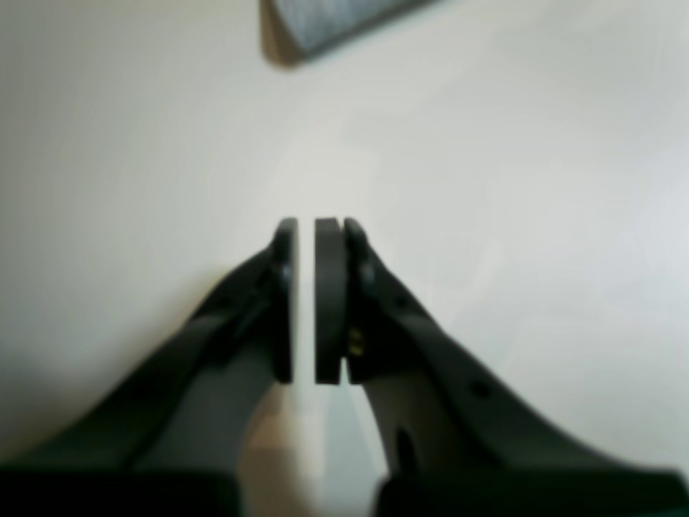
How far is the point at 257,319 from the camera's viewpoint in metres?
0.083

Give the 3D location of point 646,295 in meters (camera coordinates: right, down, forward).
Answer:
(0.092, 0.011, 0.125)

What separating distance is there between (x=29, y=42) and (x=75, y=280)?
150 mm

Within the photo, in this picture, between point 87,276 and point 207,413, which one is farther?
point 87,276

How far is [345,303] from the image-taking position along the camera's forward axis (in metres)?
0.096

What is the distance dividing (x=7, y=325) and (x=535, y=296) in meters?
0.234

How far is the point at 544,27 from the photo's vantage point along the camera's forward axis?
14.7cm

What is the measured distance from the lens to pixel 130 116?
0.183 metres

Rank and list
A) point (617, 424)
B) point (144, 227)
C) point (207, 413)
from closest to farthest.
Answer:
point (207, 413) < point (617, 424) < point (144, 227)

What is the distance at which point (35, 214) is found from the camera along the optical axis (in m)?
0.187

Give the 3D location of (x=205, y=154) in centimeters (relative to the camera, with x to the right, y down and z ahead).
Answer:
(-6.2, -4.6, 16.9)

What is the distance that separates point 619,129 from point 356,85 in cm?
9.3

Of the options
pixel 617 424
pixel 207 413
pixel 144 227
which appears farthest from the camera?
pixel 144 227

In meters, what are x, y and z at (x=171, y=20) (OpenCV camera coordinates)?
(-0.086, -0.118, 0.188)

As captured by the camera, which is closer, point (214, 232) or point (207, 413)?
point (207, 413)

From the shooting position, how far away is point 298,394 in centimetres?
14.3

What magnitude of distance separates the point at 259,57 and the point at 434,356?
15.8 centimetres

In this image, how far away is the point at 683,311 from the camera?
0.122 metres

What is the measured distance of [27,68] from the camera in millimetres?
206

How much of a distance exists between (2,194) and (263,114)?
0.502 feet

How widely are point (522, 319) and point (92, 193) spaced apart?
0.634 feet

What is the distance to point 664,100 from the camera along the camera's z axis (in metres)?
0.134
